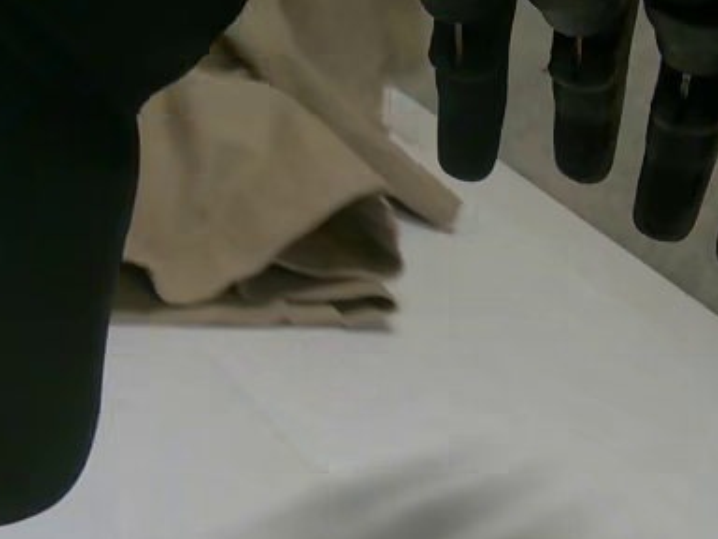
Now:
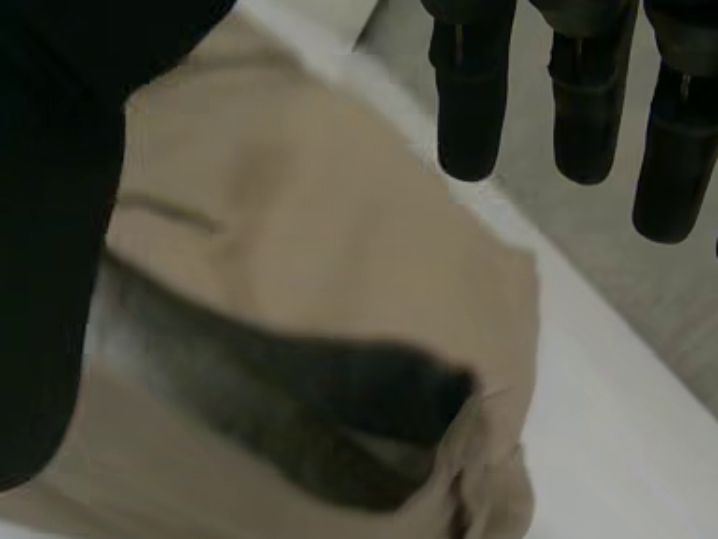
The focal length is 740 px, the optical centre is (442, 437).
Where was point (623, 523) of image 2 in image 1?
[635, 406]
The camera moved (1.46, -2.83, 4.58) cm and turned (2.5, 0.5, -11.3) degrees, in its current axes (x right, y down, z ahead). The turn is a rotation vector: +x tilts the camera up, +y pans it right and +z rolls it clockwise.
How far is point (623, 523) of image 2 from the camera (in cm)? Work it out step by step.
Same point in image 1: (635, 406)
Lens distortion: small
With the camera's turn undone = (635, 406) rotated by (-2.5, -0.5, 11.3) degrees = (627, 476)
Shift in y = 476 - 523 = -47 px
Pixels from centre = 476 - 437 = 39 px
Depth = (focal length · move down - pixels from centre · move ahead) / shift = (740 · (-2.83) - 39 · 4.58) / (-47) = (-2094.2 - 178.62) / (-47) = -2272.82 / (-47) = 48.4 cm
